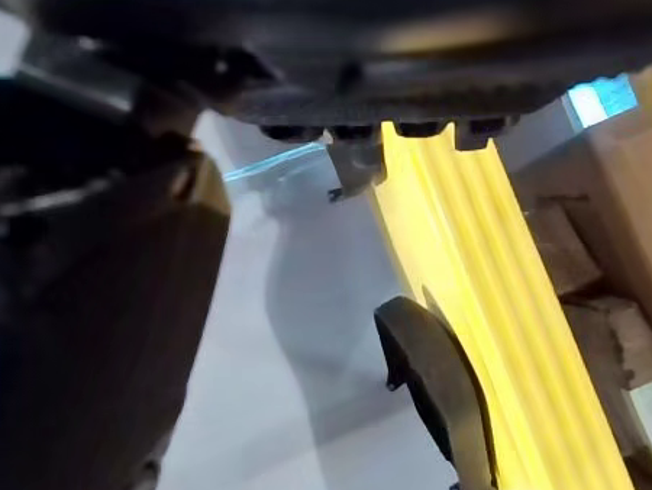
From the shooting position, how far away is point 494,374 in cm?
25.2

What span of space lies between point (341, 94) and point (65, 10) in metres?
0.034

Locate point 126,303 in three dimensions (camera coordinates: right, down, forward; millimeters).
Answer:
(-24, 7, 55)

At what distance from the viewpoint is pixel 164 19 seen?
48 millimetres

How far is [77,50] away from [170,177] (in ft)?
0.059

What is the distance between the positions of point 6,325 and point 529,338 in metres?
0.249

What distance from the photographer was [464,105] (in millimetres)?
65

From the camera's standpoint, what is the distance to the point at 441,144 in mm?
233

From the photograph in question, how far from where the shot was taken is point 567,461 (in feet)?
0.812

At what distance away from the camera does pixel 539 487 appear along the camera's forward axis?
0.869ft

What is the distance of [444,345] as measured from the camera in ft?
1.074

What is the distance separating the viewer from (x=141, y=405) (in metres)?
0.063

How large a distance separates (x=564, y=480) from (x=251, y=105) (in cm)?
28.2

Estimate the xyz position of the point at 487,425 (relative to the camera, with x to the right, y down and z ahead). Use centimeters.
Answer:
(11.6, 12.9, 31.3)

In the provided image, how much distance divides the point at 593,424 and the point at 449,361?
0.099 metres

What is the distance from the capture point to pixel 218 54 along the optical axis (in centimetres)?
5.3

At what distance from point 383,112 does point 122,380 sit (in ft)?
0.172

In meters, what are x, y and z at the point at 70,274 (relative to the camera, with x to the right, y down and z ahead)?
(-0.027, 0.003, 0.048)
